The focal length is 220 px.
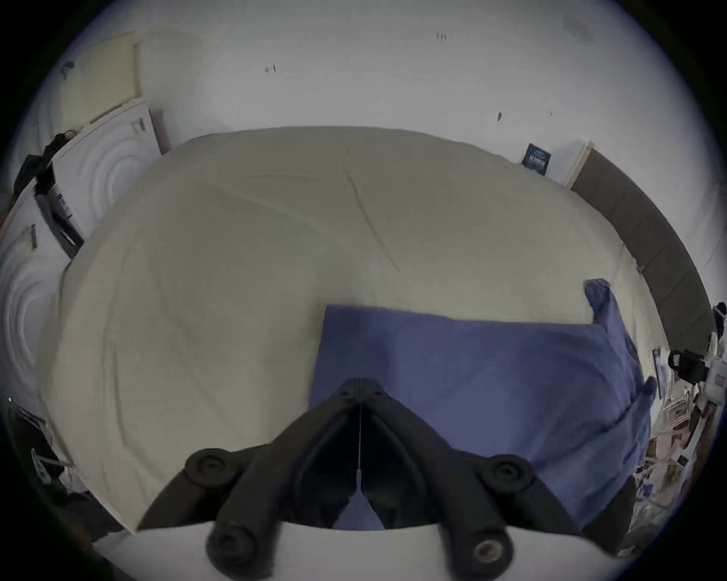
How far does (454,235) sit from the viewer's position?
0.942 feet

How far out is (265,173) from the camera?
1.180ft

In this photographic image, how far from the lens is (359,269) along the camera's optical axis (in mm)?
231

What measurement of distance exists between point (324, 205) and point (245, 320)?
19.8cm

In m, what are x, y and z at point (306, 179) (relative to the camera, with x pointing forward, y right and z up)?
(0.345, -0.103, 0.201)

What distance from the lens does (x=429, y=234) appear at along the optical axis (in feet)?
0.92

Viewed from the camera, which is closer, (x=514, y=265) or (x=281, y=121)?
(x=514, y=265)

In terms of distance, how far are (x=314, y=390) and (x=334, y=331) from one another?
55mm

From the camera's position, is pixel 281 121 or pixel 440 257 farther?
pixel 281 121

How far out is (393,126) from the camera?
0.71m

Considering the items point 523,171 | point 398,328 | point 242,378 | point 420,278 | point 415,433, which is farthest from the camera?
point 523,171

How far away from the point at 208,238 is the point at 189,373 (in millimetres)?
187

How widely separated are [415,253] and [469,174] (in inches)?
15.23

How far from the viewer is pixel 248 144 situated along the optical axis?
503 millimetres

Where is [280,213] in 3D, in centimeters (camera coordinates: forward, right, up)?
(28.1, -11.9, 11.2)

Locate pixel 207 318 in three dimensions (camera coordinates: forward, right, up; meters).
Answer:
(0.181, -0.160, -0.028)

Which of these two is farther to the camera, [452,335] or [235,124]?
[235,124]

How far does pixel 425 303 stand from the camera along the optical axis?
8.41 inches

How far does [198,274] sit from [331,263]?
0.16 m

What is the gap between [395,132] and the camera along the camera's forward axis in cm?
66.8

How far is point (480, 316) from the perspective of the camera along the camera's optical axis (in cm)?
21.0

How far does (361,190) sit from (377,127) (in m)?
0.63

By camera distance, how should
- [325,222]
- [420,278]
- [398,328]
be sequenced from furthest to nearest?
[325,222], [420,278], [398,328]
